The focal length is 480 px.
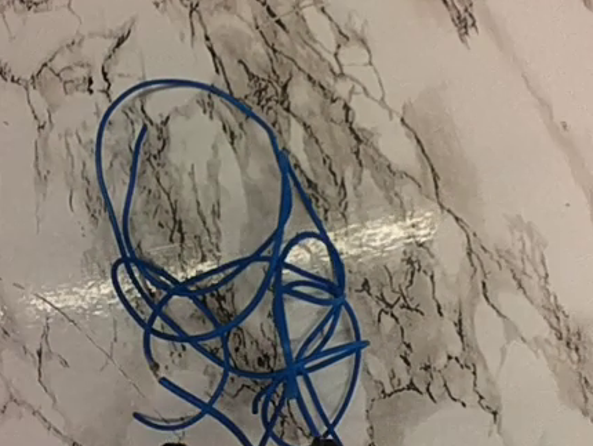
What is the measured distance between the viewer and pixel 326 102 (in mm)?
169

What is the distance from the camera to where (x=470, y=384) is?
0.17 meters

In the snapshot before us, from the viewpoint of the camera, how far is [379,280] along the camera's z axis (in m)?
0.17

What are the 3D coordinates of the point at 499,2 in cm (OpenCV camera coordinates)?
(9.2, -9.6, 18.2)

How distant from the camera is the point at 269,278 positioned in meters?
0.16

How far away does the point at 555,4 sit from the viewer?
186 millimetres

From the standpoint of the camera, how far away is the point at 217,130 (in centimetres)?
16.4

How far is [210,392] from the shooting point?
0.16 metres

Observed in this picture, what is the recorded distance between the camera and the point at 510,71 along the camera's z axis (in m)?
0.18

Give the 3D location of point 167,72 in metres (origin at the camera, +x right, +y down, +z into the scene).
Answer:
(-0.046, -0.055, 0.164)

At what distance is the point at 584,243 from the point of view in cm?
17.7

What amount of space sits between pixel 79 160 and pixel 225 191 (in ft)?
0.18

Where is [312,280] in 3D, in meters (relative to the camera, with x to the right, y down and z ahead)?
(0.006, 0.020, 0.164)

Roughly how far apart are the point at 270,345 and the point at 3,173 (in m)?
0.12

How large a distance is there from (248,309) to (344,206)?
0.160ft

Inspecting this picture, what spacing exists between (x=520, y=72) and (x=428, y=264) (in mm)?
92

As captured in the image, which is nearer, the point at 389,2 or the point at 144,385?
the point at 144,385

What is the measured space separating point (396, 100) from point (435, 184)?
0.03 meters

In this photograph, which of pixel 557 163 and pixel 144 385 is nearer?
pixel 144 385

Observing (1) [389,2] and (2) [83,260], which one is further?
(1) [389,2]

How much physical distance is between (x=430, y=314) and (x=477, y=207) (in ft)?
0.14
